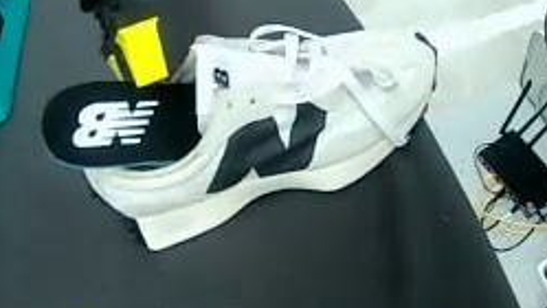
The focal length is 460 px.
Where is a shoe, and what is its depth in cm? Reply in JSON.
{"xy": [302, 113], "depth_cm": 32.7}
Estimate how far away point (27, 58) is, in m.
0.57
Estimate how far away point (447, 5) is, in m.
1.44
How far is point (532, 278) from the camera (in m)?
0.84
